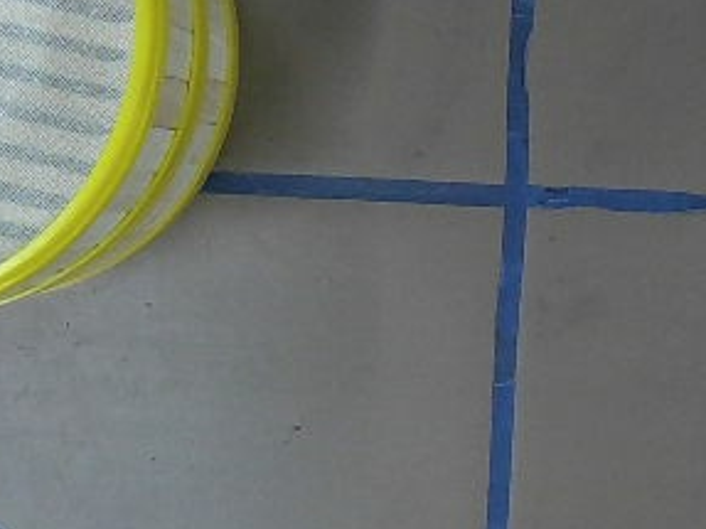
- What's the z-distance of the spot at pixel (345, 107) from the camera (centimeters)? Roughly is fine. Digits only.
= 51
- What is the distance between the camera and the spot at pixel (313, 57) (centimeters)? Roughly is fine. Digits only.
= 50
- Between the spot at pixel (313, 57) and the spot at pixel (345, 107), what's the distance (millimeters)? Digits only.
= 25
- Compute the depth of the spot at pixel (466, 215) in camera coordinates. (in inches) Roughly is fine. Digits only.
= 20
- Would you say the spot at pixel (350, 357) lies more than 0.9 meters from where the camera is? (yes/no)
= no
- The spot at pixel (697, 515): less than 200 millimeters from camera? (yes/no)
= no
